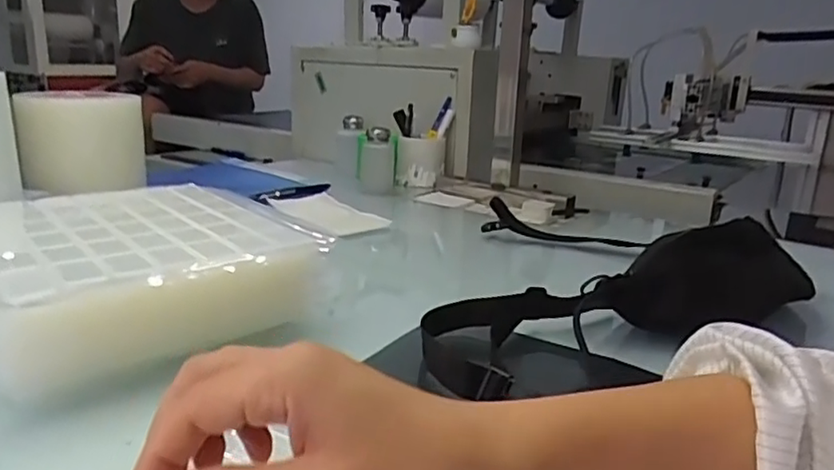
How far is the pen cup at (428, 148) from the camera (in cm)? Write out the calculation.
Opposite edges: (411, 103), (411, 187)
Physical span ≈ 15.9 cm
Span in the image = 187 − 103 = 84 px
Focal length ≈ 630 px
Depth = focal length × physical span / span in the image = 630 × 15.9 / 84 = 119.2 cm
